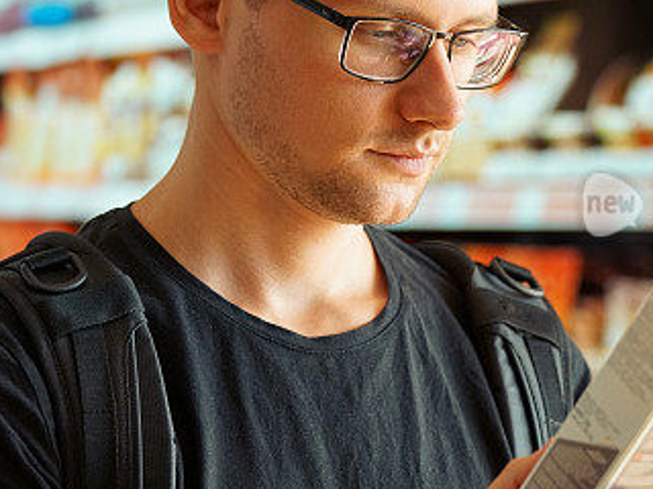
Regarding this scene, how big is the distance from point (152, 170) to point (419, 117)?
263cm

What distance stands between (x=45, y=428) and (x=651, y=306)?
423 millimetres

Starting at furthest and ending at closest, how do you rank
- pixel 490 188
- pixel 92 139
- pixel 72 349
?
1. pixel 92 139
2. pixel 490 188
3. pixel 72 349

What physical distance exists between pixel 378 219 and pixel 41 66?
304 cm

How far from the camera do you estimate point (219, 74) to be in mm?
1267

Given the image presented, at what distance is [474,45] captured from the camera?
1187 mm

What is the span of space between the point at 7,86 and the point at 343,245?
3060 mm

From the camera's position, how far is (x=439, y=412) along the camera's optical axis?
1283 mm

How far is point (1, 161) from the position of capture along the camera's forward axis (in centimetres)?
415

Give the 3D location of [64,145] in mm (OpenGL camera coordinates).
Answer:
(-680, 257, -3976)

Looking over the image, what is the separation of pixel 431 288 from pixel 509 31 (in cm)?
27

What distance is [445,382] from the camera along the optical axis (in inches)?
51.2

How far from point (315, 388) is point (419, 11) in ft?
1.00

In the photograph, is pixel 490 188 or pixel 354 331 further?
pixel 490 188

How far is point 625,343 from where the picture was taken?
996 mm

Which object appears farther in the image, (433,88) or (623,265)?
(623,265)

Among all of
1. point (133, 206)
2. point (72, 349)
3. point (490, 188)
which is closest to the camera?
point (72, 349)

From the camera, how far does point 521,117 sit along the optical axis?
9.81ft

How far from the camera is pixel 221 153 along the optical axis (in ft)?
4.14

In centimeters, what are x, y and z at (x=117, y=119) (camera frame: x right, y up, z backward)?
(-52, 31, -383)

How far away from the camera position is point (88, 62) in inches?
156

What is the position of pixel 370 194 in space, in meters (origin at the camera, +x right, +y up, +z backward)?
(0.03, 0.04, -1.18)
